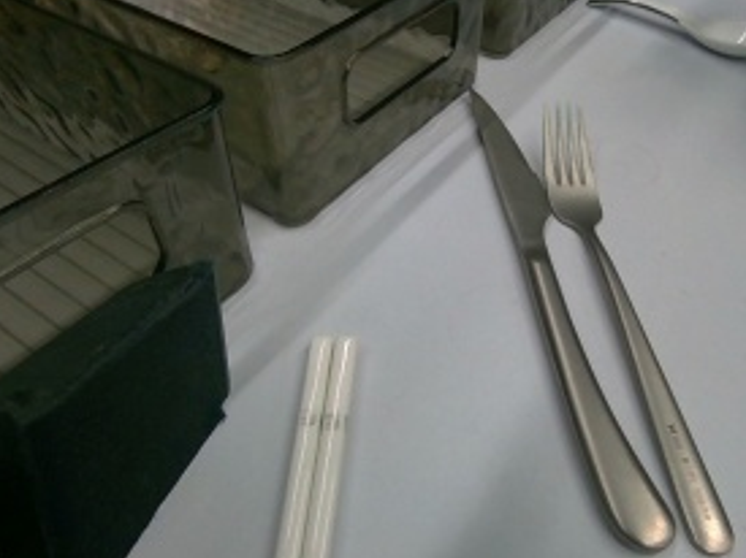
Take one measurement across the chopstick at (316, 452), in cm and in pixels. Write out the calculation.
True size ≈ 1.5 cm
Opposite edges: (293, 449), (342, 456)
Apparent size = √((342 - 293)² + (456 - 449)²) = 49 px
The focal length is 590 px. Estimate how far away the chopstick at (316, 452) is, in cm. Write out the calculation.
Depth = focal length × true size / apparent size = 590 × 1.5 / 49 = 18.1 cm
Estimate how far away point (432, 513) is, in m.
0.171
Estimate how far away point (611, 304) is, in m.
0.228
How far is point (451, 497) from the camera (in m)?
0.174
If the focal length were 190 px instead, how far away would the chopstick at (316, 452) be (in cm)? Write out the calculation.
Depth = focal length × true size / apparent size = 190 × 1.5 / 49 = 5.8 cm
